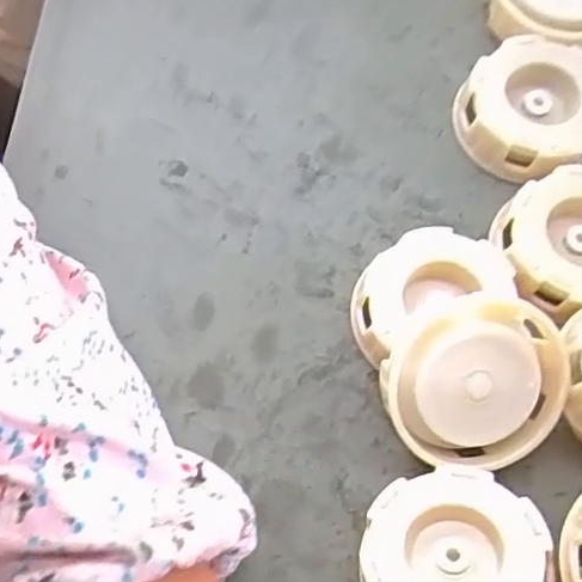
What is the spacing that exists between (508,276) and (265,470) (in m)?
0.122

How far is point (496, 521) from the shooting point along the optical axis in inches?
9.91

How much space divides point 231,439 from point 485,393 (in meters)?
0.094

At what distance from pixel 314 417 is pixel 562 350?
0.093 meters

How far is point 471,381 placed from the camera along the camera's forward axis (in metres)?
0.267

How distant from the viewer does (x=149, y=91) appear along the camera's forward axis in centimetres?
34.4

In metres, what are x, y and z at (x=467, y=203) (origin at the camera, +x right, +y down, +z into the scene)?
(0.076, -0.037, 0.336)

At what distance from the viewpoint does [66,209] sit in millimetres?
313

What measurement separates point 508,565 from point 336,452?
0.074m

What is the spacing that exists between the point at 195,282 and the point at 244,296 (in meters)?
0.021

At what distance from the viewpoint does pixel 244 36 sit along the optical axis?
36.1cm

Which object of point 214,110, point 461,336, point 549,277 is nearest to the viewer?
point 461,336

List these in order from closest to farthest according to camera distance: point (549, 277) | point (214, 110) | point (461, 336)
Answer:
point (461, 336), point (549, 277), point (214, 110)

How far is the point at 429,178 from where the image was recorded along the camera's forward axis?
335 mm

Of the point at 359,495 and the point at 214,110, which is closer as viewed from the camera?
the point at 359,495

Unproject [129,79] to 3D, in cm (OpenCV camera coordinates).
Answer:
(-7.4, -9.6, 34.6)

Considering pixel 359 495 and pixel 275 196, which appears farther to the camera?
pixel 275 196

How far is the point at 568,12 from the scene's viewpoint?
35.9 centimetres

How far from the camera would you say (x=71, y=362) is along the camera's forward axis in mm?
221

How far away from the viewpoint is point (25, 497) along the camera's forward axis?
0.638ft

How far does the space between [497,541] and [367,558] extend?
4.3cm

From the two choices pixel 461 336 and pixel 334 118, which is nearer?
pixel 461 336

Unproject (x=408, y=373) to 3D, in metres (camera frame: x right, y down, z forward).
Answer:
(0.041, 0.029, 0.265)
